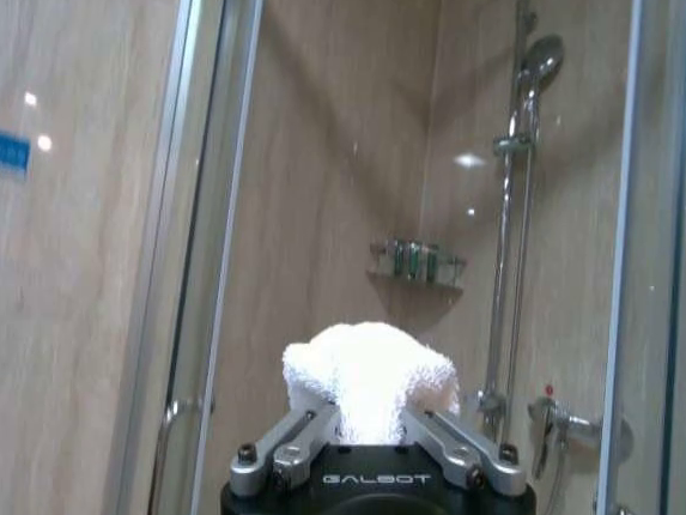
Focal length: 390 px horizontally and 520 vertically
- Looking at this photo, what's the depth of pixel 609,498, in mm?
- I'd estimate 423 millimeters.
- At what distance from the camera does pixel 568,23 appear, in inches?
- The camera is 39.8 inches from pixel 568,23.
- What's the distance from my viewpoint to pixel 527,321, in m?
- It's about 0.980 meters away.
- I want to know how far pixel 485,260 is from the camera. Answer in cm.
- Its depth is about 113.1 centimeters.
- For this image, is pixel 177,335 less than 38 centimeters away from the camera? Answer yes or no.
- No
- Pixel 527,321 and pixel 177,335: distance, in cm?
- Around 81.9 centimeters, point to point.
